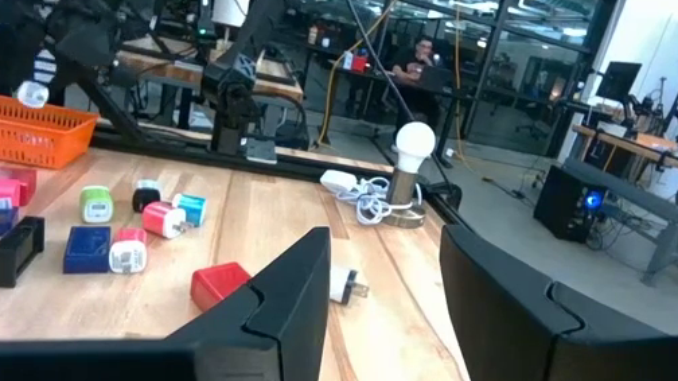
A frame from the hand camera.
Tell me if point x=320, y=311 is beyond 20 cm from the camera.
A: Yes B: No
Answer: B: No
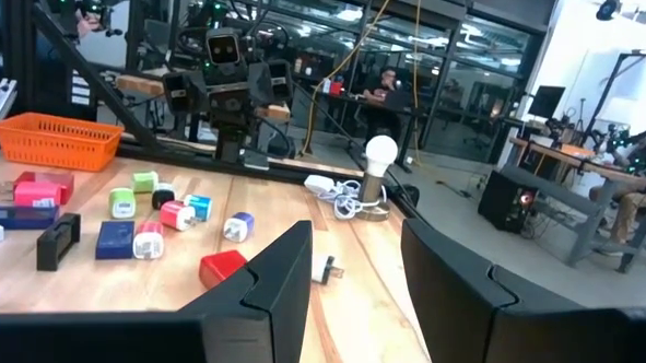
Tell me if point x=0, y=279 is beyond 50 cm from the camera.
A: No B: Yes
Answer: A: No
